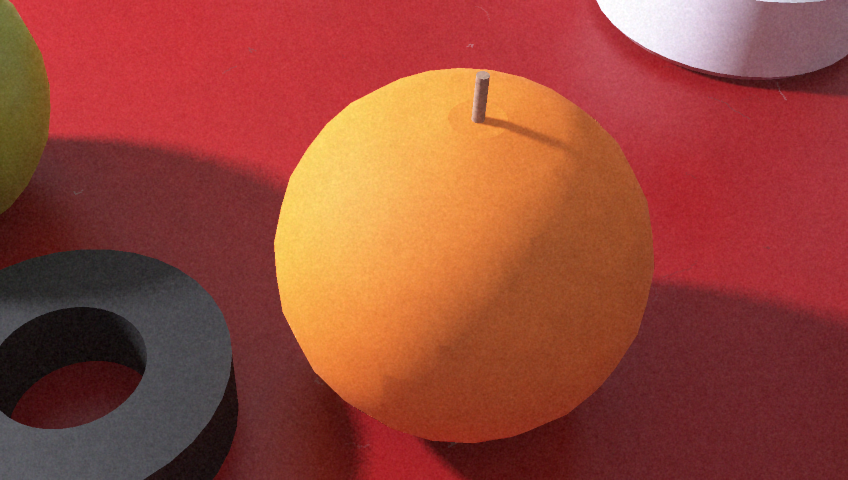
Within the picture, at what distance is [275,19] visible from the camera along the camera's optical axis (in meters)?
0.347

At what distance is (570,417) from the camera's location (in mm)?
242

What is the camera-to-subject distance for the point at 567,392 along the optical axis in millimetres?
204

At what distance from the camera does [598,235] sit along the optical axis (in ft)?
0.639

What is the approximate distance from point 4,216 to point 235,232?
0.198 ft

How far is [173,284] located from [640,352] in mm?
111

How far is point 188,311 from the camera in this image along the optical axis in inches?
9.18

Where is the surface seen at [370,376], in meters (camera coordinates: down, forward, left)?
(0.026, 0.199, 0.010)

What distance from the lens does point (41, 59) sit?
25.9 cm

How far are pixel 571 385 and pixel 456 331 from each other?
0.094 ft

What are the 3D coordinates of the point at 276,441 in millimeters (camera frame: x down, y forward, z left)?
(44, 233, 32)

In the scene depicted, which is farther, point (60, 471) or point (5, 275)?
point (5, 275)

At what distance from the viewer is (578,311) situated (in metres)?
0.193

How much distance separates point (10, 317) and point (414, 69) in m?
0.151

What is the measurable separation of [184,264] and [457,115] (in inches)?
3.95

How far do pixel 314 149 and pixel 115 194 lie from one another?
0.316 ft

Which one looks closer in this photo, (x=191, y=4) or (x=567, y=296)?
(x=567, y=296)

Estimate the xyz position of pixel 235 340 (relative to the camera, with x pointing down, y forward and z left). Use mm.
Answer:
(24, 252, 45)

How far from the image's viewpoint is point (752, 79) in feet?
1.103

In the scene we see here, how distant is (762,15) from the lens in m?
0.315

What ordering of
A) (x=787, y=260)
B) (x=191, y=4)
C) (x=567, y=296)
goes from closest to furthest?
(x=567, y=296), (x=787, y=260), (x=191, y=4)

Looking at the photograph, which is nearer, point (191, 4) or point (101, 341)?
point (101, 341)

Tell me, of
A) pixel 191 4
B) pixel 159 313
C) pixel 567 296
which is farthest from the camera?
pixel 191 4
